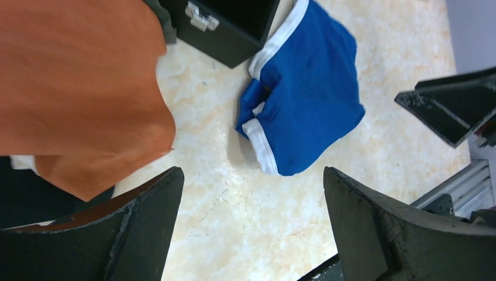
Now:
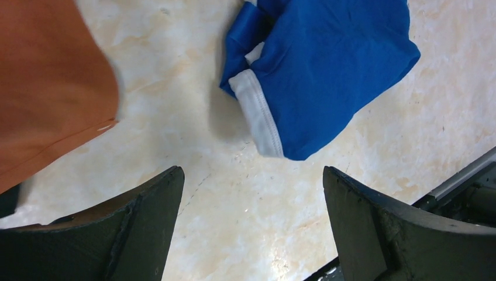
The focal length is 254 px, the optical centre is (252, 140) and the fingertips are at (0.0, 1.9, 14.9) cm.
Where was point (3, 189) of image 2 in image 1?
[103, 189]
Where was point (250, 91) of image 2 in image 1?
[256, 132]
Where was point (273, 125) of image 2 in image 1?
[271, 153]
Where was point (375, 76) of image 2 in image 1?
[336, 123]
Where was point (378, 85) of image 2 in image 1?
[339, 129]
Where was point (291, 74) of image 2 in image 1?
[282, 122]
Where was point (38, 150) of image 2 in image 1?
[128, 164]
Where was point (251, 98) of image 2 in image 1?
[256, 136]
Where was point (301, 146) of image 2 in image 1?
[289, 166]
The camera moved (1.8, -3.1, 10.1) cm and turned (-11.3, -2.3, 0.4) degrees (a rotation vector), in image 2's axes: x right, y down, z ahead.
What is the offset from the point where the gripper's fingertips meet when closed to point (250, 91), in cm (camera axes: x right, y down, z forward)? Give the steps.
Match in image 1: (256, 132)
Lens distortion: small, but there's too little parallax to triangulate reliably
Estimated depth ~ 18.0 cm
Right of the camera = (x - centre x) * depth / focal length = (250 - 252) * 18.0 / 254 = -0.1 cm
Down from the camera = (y - centre y) * depth / focal length = (91 - 140) * 18.0 / 254 = -3.5 cm
From the fingertips = (right, down, depth) - fingertips = (-0.1, -3.5, 18.0) - (0.0, 1.9, 14.9) = (-0.1, -5.4, 3.1) cm
Between the fingers? no
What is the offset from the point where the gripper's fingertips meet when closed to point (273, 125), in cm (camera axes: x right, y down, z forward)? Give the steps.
Match in image 1: (271, 153)
Lens distortion: small
With the camera's turn undone = (271, 153) rotated by (11.3, 2.3, -0.4) degrees = (281, 102)
Shift in y = 102 - 125 = -23 px
Pixels from centre = 102 - 140 = -38 px
Depth = (focal length * move down - pixels from centre * move ahead) / shift = (254 * (-3.1) - (-38) * 10.1) / (-23) = (-787.4 - (-383.8)) / (-23) = -403.6 / (-23) = 17.5 cm
Right of the camera = (x - centre x) * depth / focal length = (273 - 252) * 17.5 / 254 = 1.4 cm
Down from the camera = (y - centre y) * depth / focal length = (125 - 140) * 17.5 / 254 = -1.0 cm
From the fingertips = (right, down, depth) - fingertips = (1.4, -1.0, 17.5) - (0.0, 1.9, 14.9) = (1.4, -2.9, 2.6) cm
Between the fingers? no
